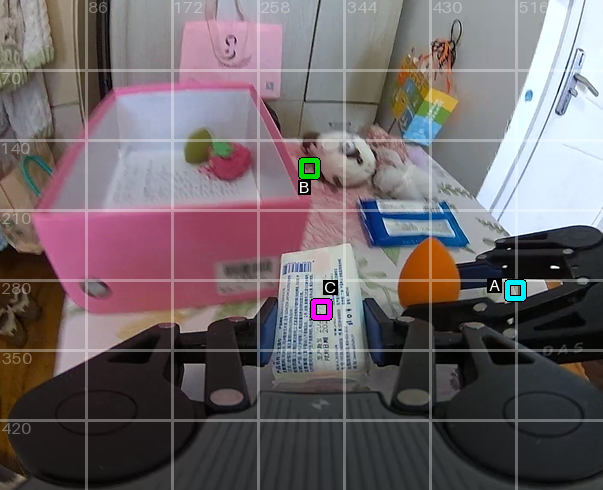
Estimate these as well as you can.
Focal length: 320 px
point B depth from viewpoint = 466 millimeters
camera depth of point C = 140 millimeters
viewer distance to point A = 331 millimeters
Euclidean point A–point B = 336 millimeters
